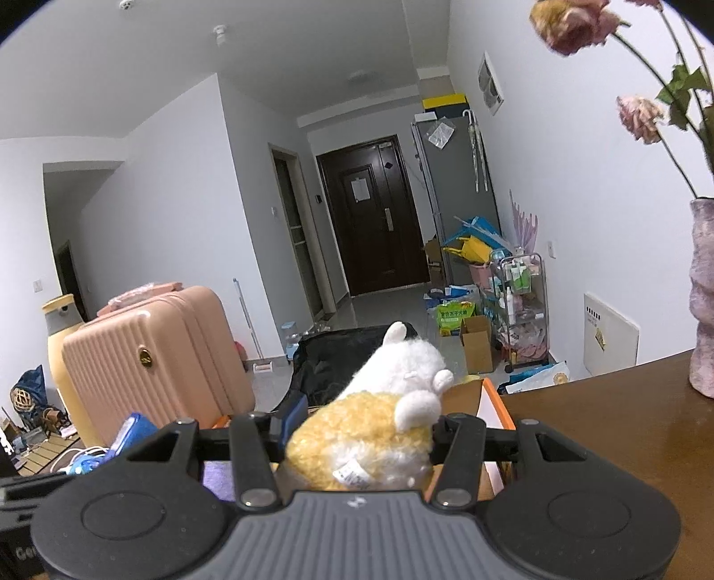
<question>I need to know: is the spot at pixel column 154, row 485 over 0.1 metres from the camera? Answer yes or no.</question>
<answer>No</answer>
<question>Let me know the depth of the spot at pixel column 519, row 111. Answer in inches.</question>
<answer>49.6 inches</answer>
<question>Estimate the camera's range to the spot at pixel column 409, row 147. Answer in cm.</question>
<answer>392.8 centimetres</answer>
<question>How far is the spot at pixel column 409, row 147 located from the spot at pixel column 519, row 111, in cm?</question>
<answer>295.7 centimetres</answer>
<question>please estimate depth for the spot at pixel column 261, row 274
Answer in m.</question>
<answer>2.611 metres</answer>
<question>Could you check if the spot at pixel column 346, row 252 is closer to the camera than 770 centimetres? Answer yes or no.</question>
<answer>Yes</answer>
